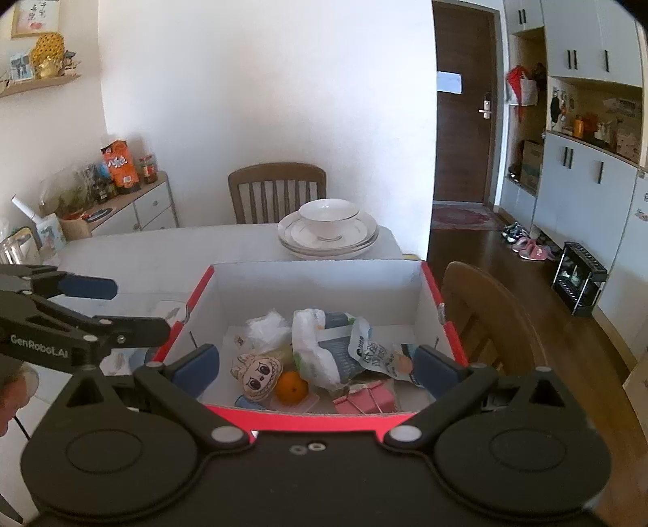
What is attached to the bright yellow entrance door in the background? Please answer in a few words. The door is dark brown; a pale sheet is attached.
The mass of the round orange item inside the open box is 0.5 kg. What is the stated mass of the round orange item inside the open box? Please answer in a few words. 0.5 kg
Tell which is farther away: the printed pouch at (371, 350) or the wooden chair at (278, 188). the wooden chair
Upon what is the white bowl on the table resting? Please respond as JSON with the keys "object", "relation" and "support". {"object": "white bowl", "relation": "on", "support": "stack of white plates"}
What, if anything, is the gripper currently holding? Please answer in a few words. Nothing appears to be held.
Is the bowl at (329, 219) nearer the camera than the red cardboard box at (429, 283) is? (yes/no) no
